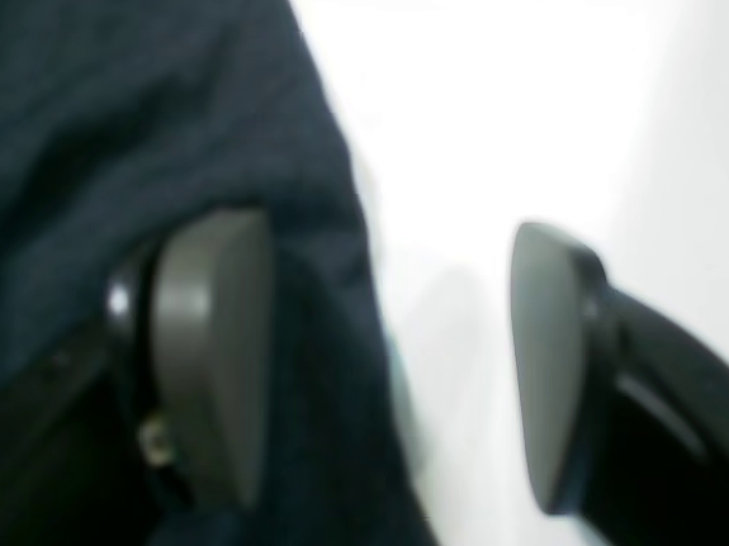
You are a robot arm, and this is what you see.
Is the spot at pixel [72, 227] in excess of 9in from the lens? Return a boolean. False
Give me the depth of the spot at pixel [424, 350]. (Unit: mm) Roughly 118mm from the viewpoint.
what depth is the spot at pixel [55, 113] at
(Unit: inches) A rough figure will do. Estimated at 5in.
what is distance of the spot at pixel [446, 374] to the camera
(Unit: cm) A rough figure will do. Roughly 12cm.
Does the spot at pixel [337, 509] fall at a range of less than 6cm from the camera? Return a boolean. False
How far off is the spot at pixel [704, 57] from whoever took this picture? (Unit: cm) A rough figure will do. Maybe 13cm.
